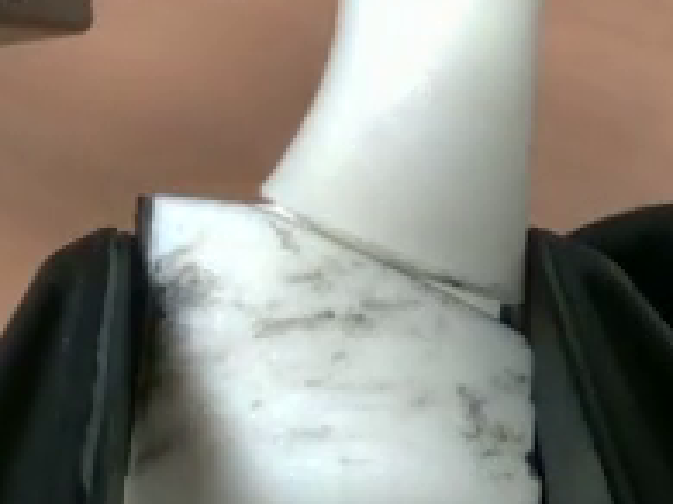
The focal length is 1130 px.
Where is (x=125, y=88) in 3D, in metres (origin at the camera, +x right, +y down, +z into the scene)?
(-0.136, -0.105, 0.712)

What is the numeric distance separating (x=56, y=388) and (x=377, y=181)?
0.145 ft

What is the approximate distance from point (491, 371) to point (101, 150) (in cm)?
57.7

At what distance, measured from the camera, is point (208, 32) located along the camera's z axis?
0.740 m

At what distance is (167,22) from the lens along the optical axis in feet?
2.482

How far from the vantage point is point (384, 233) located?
128 mm

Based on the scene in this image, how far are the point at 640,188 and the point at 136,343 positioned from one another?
1.652 feet

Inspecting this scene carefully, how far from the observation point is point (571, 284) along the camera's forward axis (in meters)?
0.123

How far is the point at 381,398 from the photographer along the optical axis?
0.123 metres

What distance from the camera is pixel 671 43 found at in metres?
0.668

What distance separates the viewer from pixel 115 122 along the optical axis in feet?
2.271

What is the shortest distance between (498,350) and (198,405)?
3.4 centimetres

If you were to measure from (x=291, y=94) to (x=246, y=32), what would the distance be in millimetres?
79

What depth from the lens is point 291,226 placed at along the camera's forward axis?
129mm

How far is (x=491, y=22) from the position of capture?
0.423 feet

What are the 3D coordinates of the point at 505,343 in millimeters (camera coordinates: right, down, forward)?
(19, 10, 128)

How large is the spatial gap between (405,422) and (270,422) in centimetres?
1.5

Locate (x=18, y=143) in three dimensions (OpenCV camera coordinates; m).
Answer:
(-0.200, -0.068, 0.690)
